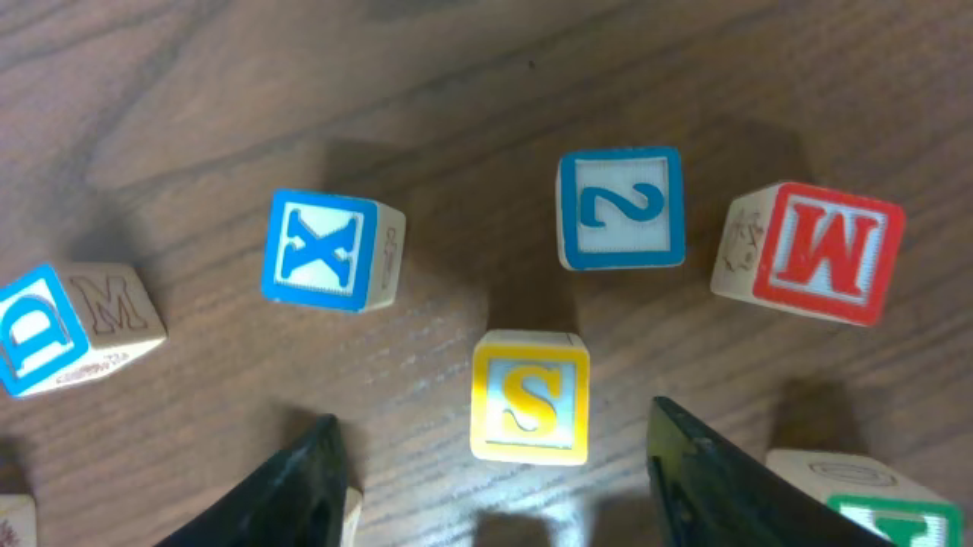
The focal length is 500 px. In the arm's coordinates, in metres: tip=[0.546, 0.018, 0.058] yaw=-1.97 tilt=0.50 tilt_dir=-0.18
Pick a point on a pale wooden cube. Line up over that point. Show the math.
Pale wooden cube: at (849, 480)
Spot straight below the gripper: (496, 414)
Error right in the picture ≈ 0.089 m
Error up in the picture ≈ -0.016 m
Picture right, in the arm's axes = (cos(yaw), sin(yaw)) = (cos(-1.97), sin(-1.97)) = (-0.389, -0.921)
Picture up, in the arm's axes = (-sin(yaw), cos(yaw)) = (0.921, -0.389)
Move = error right × picture right + error up × picture up = 0.089 × (-0.389, -0.921) + (-0.016) × (0.921, -0.389) = (-0.049, -0.076) m
Target = tip + move = (0.546, 0.018) + (-0.049, -0.076) = (0.497, -0.058) m
Distance to move = √((-0.049)² + (-0.076)²) = 0.090 m
Lined up before the move (within 0.02 m)? 0.090 ≥ 0.02, so no
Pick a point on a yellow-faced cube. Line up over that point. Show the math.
Yellow-faced cube: at (532, 365)
Spot straight below the gripper: (496, 414)
Error right in the picture ≈ 0.010 m
Error up in the picture ≈ 0.013 m
Picture right, in the arm's axes = (cos(yaw), sin(yaw)) = (cos(-1.97), sin(-1.97)) = (-0.389, -0.921)
Picture up, in the arm's axes = (-sin(yaw), cos(yaw)) = (0.921, -0.389)
Move = error right × picture right + error up × picture up = 0.010 × (-0.389, -0.921) + 0.013 × (0.921, -0.389) = (0.008, -0.014) m
Target = tip + move = (0.546, 0.018) + (0.008, -0.014) = (0.554, 0.004) m
Distance to move = √(0.008² + (-0.014)²) = 0.016 m
Lined up before the move (within 0.02 m)? 0.016 < 0.02, so yes
